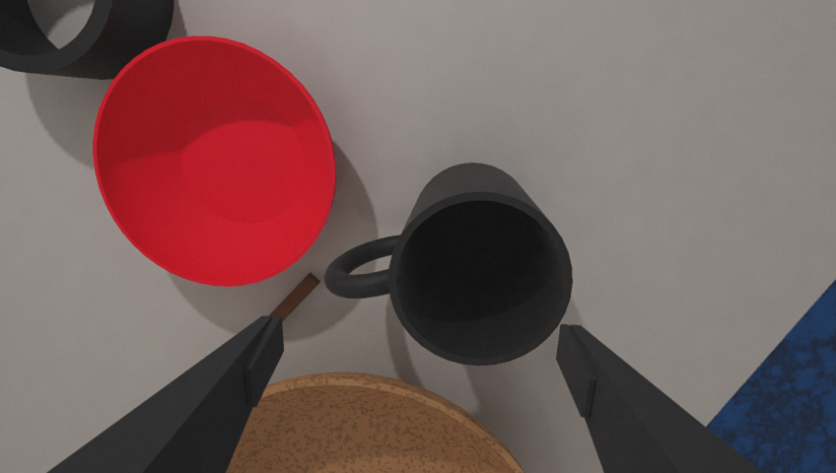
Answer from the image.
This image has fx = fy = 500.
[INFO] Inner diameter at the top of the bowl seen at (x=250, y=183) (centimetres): 11.9
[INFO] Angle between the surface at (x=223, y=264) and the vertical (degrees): 31
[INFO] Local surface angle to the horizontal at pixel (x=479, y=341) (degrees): 90
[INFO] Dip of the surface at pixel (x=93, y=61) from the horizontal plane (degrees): 90
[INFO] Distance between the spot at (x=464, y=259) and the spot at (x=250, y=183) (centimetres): 12.9
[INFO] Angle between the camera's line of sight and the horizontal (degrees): 75
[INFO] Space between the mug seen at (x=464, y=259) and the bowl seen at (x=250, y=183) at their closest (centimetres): 1.6
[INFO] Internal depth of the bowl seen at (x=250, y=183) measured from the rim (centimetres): 3.5
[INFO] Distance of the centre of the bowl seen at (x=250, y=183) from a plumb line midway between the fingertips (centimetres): 11.6
